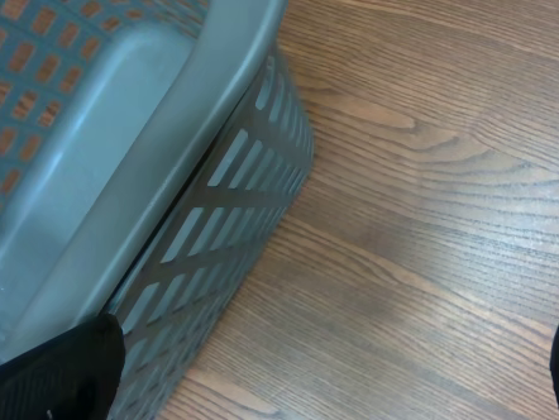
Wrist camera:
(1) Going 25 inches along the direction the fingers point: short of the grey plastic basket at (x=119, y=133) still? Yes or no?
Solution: No
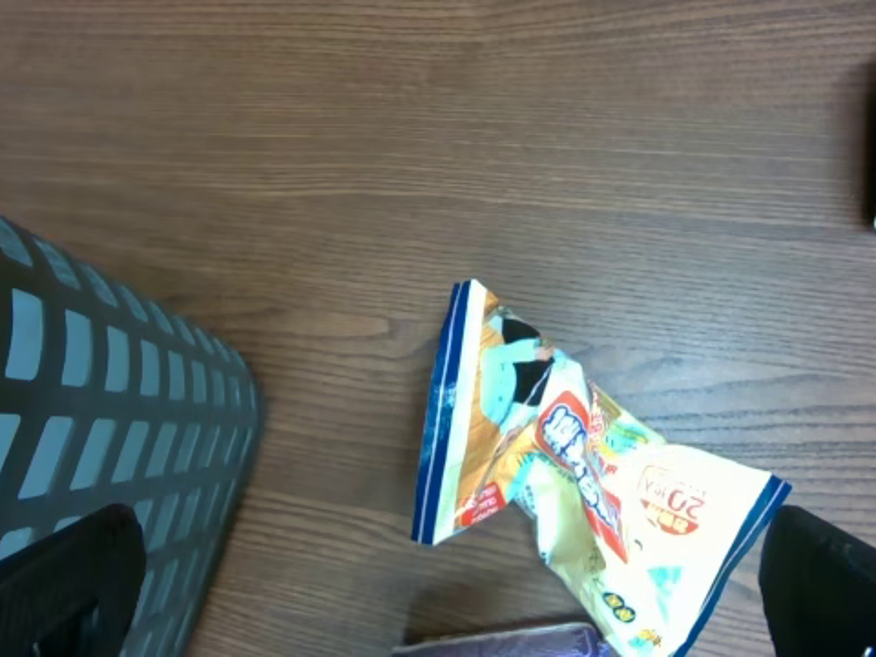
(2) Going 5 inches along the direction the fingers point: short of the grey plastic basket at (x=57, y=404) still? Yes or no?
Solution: No
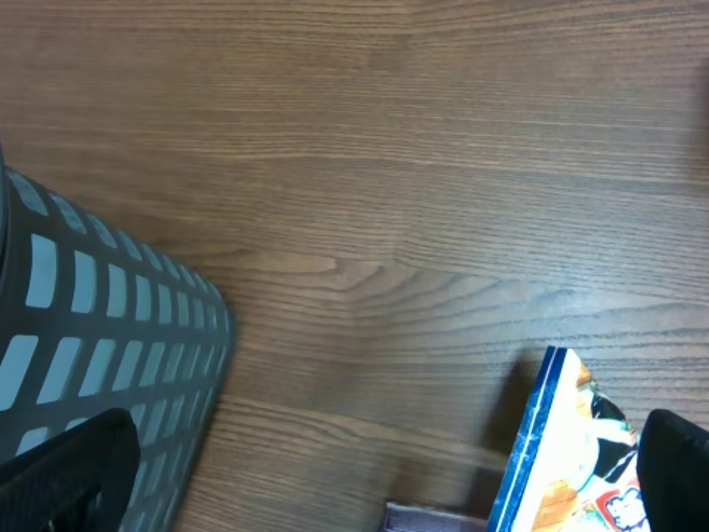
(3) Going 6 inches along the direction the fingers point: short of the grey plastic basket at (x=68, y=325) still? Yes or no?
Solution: No
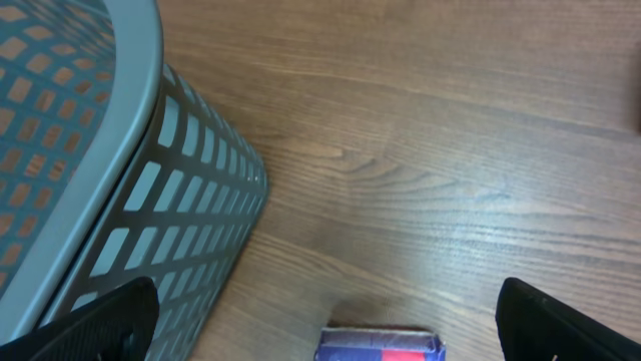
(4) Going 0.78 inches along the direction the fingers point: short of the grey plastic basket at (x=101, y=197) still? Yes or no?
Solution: Yes
